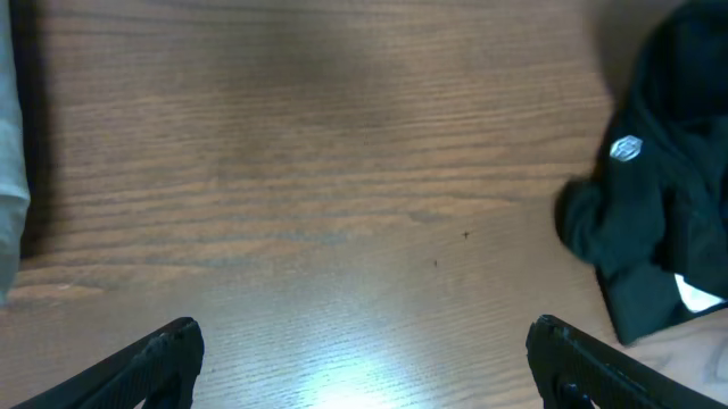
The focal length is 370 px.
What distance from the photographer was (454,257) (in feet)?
1.07

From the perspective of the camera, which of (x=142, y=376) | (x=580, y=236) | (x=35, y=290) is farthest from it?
(x=580, y=236)

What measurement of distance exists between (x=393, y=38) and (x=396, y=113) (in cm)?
6.9

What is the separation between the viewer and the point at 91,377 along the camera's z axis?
0.06m

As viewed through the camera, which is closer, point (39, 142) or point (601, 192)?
point (39, 142)

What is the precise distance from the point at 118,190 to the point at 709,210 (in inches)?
20.18

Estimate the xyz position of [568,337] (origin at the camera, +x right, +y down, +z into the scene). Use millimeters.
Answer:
(44, 29, 80)

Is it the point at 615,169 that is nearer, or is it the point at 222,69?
the point at 222,69

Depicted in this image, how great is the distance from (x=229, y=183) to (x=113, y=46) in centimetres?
13.7

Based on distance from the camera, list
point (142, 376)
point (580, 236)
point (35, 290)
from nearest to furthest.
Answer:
point (142, 376) < point (35, 290) < point (580, 236)

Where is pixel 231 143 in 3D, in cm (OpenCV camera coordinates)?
(-10.8, -4.9, 29.4)

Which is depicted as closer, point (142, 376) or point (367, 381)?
point (142, 376)

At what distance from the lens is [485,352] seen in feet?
1.06

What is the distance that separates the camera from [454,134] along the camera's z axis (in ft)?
1.10

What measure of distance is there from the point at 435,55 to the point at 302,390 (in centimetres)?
31.0

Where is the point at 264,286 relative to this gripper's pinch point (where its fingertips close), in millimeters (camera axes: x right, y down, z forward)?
(-80, 31, 195)

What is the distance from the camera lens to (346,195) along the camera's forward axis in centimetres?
31.0

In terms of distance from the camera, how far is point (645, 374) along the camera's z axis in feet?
0.22

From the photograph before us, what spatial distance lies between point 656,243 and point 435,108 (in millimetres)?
247

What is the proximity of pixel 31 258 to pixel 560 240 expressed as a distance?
16.98 inches

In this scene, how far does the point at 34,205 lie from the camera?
10.32 inches

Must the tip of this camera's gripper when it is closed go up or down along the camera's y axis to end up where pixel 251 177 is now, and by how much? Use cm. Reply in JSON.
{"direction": "up", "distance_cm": 5.6}

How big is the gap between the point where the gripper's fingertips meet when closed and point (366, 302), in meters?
0.22

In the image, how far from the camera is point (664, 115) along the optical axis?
35.2cm

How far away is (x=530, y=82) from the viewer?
1.170 feet

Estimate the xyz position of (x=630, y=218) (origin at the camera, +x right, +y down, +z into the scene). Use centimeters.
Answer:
(24.4, 1.3, 33.9)

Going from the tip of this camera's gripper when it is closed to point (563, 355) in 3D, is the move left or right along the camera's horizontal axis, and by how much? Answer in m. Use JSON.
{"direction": "right", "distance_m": 0.043}
